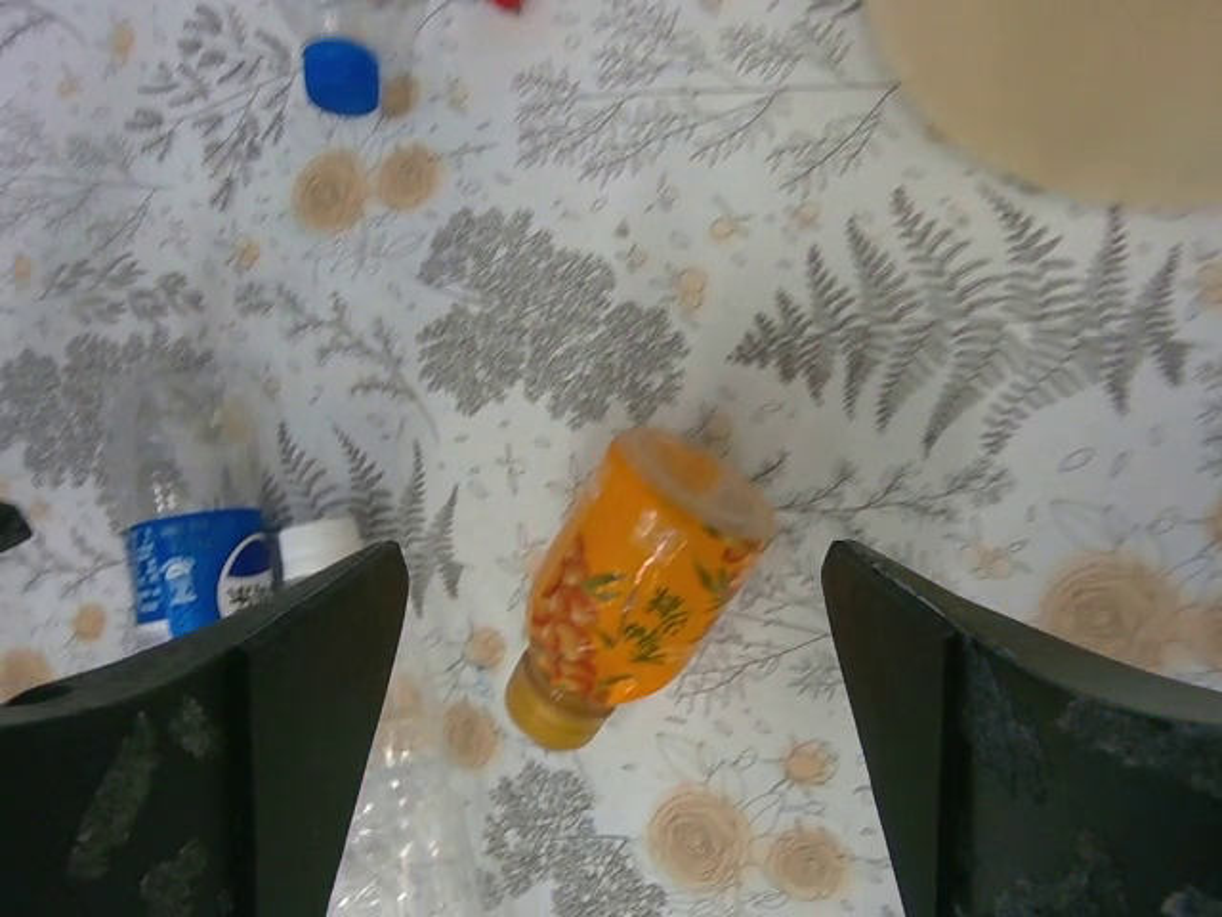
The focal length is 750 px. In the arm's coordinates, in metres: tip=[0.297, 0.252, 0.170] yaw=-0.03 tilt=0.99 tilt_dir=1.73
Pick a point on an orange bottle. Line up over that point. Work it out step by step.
Orange bottle: at (663, 535)
Going straight down, the gripper lands at: (686, 554)
Error right in the picture ≈ -0.007 m
Error up in the picture ≈ 0.006 m
Picture right, in the arm's axes = (cos(yaw), sin(yaw)) = (cos(-0.03), sin(-0.03)) = (1.000, -0.030)
Picture up, in the arm's axes = (-sin(yaw), cos(yaw)) = (0.030, 1.000)
Move = error right × picture right + error up × picture up = -0.007 × (1.000, -0.030) + 0.006 × (0.030, 1.000) = (-0.007, 0.006) m
New position = tip + move = (0.297, 0.252) + (-0.007, 0.006) = (0.290, 0.258) m
Distance to move = √((-0.007)² + 0.006²) = 0.009 m
Lined up to begin with (within 0.02 m)? 0.009 < 0.02, so yes
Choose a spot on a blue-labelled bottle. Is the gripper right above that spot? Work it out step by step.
Blue-labelled bottle: at (180, 453)
Going straight down, the gripper lands at: (686, 554)
Error right in the picture ≈ -0.265 m
Error up in the picture ≈ 0.048 m
Picture right, in the arm's axes = (cos(yaw), sin(yaw)) = (cos(-0.03), sin(-0.03)) = (1.000, -0.030)
Picture up, in the arm's axes = (-sin(yaw), cos(yaw)) = (0.030, 1.000)
Move = error right × picture right + error up × picture up = -0.265 × (1.000, -0.030) + 0.048 × (0.030, 1.000) = (-0.264, 0.056) m
New position = tip + move = (0.297, 0.252) + (-0.264, 0.056) = (0.033, 0.308) m
Distance to move = √((-0.264)² + 0.056²) = 0.270 m
Lined up (within 0.02 m)? 0.270 ≥ 0.02, so no
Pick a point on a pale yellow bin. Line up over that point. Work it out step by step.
Pale yellow bin: at (1089, 100)
Going straight down, the gripper lands at: (686, 554)
Error right in the picture ≈ 0.134 m
Error up in the picture ≈ 0.154 m
Picture right, in the arm's axes = (cos(yaw), sin(yaw)) = (cos(-0.03), sin(-0.03)) = (1.000, -0.030)
Picture up, in the arm's axes = (-sin(yaw), cos(yaw)) = (0.030, 1.000)
Move = error right × picture right + error up × picture up = 0.134 × (1.000, -0.030) + 0.154 × (0.030, 1.000) = (0.139, 0.150) m
New position = tip + move = (0.297, 0.252) + (0.139, 0.150) = (0.436, 0.402) m
Distance to move = √(0.139² + 0.150²) = 0.205 m
Lined up to begin with (within 0.02 m)? 0.205 ≥ 0.02, so no
